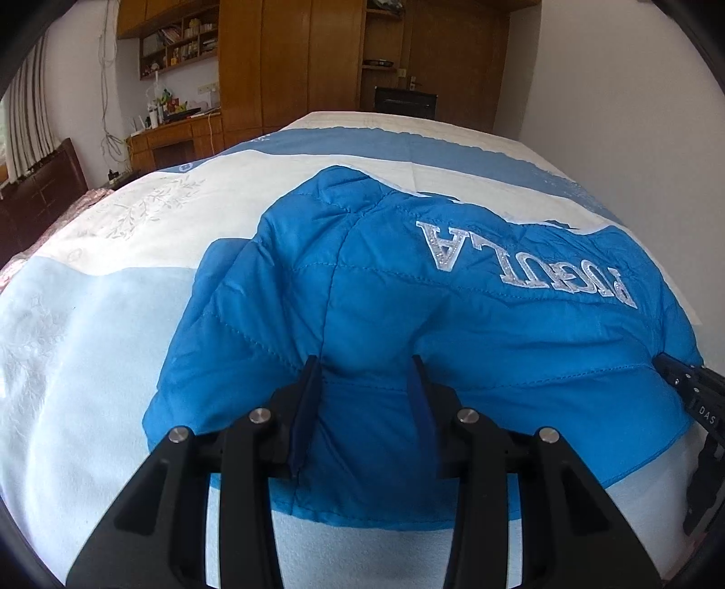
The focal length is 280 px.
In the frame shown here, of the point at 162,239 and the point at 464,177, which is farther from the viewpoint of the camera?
the point at 464,177

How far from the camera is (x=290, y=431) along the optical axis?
0.07m

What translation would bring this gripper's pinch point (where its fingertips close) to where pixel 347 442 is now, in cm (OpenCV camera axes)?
(-0.6, 2.3, -3.0)

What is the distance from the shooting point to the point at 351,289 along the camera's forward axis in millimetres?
136

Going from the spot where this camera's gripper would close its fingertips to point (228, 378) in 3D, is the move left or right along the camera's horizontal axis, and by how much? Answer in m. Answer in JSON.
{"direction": "left", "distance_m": 0.055}

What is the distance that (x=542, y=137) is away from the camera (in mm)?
1446

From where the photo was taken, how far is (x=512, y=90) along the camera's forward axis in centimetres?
169.5

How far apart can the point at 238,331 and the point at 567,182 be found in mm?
912

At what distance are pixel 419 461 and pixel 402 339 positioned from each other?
5.6 centimetres

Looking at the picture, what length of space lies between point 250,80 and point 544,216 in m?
2.16

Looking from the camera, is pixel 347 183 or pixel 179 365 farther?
pixel 347 183

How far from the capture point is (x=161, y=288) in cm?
20.4

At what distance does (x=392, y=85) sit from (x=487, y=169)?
189.2cm

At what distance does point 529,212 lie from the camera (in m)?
0.37

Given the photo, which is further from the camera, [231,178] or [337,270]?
[231,178]

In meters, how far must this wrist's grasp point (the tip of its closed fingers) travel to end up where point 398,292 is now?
0.04

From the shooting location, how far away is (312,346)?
124mm

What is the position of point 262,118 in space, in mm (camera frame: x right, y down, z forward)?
(-772, -1365, 1704)

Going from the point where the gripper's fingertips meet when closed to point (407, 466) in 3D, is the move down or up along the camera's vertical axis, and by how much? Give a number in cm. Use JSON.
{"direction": "down", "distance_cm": 3.2}

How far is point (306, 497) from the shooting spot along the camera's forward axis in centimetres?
8.5

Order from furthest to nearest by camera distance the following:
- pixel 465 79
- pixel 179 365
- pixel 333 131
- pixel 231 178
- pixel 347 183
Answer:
1. pixel 465 79
2. pixel 333 131
3. pixel 231 178
4. pixel 347 183
5. pixel 179 365

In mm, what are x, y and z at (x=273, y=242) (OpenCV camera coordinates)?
(-54, -34, 158)

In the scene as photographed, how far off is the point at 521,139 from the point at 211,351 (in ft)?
8.14

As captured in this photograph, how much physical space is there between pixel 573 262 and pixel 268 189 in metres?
0.36

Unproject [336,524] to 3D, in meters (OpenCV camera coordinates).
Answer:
(-0.011, 0.093, 0.087)

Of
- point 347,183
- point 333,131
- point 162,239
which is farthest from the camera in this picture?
point 333,131

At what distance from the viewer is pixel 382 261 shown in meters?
0.15
